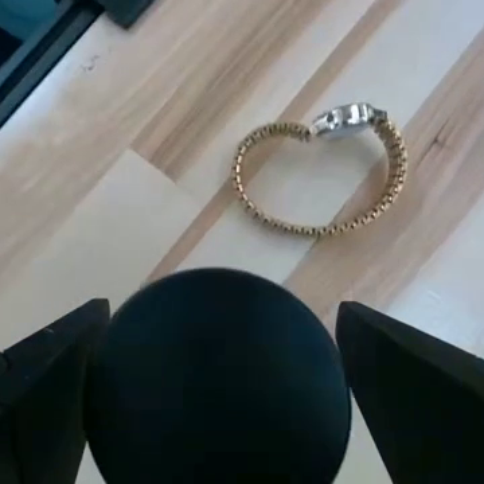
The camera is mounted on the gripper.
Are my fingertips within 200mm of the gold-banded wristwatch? Yes.
